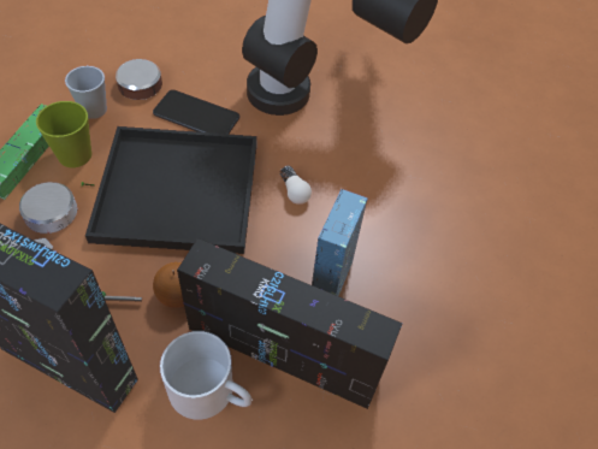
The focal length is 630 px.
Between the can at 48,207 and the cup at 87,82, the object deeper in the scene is the cup.
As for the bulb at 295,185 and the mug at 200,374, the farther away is the bulb.
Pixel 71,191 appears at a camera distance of one hundred four centimetres.
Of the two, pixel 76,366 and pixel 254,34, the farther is pixel 254,34.
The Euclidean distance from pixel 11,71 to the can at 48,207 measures thirty-nine centimetres.
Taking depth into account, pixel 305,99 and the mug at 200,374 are fifty-seven centimetres apart.
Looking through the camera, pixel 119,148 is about one hundred fourteen centimetres away.
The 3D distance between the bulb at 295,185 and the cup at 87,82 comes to forty-five centimetres.
